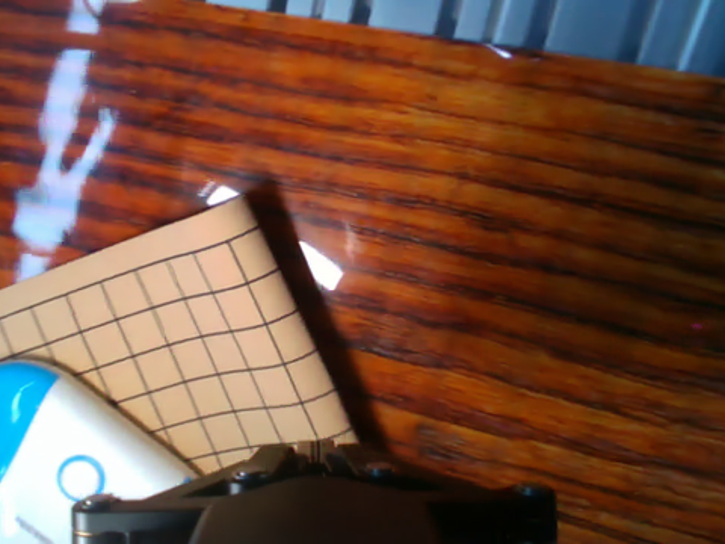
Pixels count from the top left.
[request] What distance separates the surface at (539, 43) from the camera? Reply in plain English.
[reply] Close to 0.300 metres.
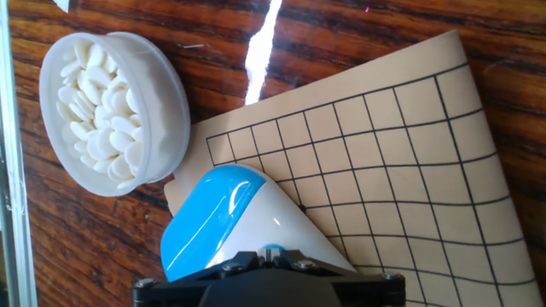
[request] What distance separates the gridded board at (401, 170) from the camera? Reply in plain English.
[reply] Close to 0.216 metres.
